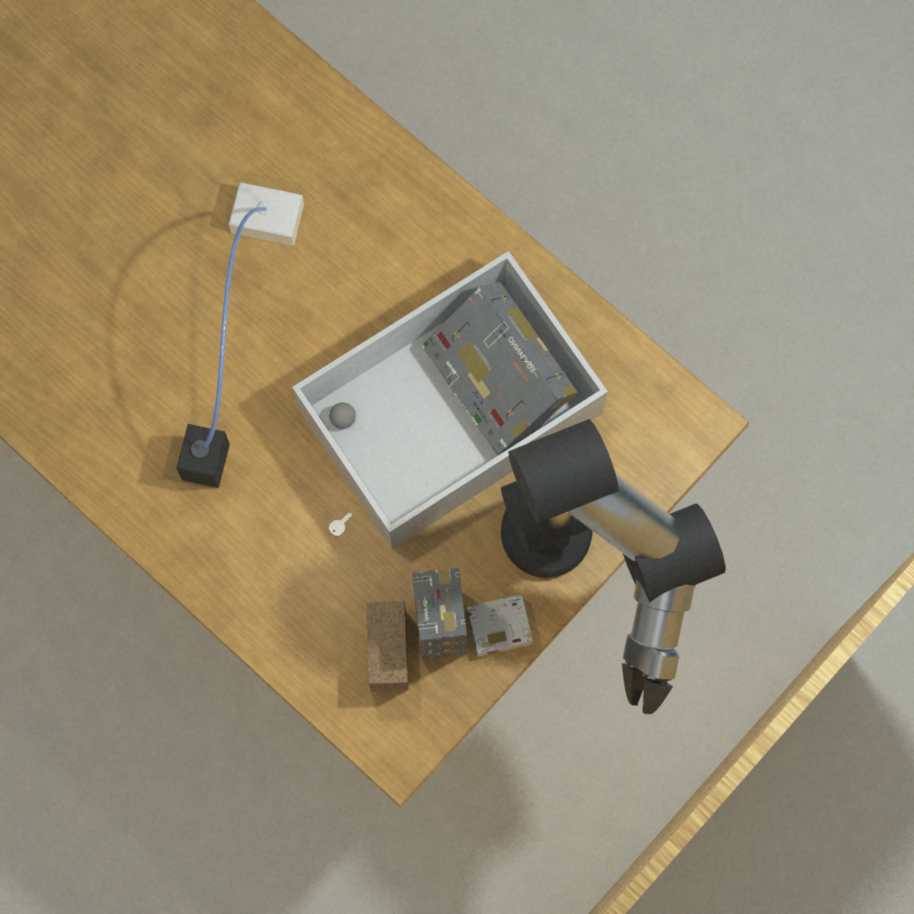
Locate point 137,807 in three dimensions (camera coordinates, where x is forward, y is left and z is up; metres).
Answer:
(3.927, 0.566, -0.621)

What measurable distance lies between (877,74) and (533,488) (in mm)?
1795

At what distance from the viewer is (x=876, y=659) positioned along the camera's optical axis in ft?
13.095

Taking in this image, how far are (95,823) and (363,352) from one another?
1152 millimetres

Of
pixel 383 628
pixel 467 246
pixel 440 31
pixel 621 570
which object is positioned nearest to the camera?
pixel 383 628

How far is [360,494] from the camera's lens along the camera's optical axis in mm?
3246

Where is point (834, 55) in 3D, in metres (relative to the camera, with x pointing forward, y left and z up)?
(4.282, -0.731, 0.776)

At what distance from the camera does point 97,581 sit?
402.7 centimetres

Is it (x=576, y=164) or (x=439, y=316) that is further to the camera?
(x=576, y=164)

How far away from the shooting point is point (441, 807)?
3926 millimetres

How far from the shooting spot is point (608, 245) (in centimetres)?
418.6

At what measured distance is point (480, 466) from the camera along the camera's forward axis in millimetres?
3324

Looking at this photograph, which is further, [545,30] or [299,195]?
[545,30]

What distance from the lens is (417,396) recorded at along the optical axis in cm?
335.1

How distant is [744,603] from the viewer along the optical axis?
401.7cm

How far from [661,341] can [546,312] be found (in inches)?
35.94

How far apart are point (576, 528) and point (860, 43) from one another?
5.303 ft
